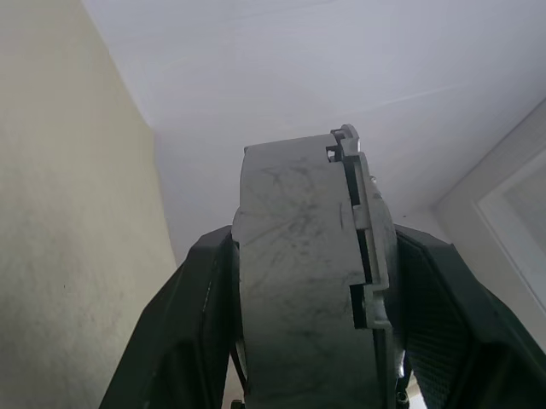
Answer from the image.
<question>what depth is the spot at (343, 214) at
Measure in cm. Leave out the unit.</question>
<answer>8.2</answer>
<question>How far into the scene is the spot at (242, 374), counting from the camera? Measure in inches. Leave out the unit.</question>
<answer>3.3</answer>
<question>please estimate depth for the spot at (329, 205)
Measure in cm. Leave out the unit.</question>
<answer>8.4</answer>
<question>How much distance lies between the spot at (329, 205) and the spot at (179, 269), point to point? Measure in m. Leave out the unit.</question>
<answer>0.039</answer>
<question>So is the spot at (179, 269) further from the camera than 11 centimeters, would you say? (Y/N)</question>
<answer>N</answer>
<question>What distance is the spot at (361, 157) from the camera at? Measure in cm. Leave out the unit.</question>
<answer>9.0</answer>
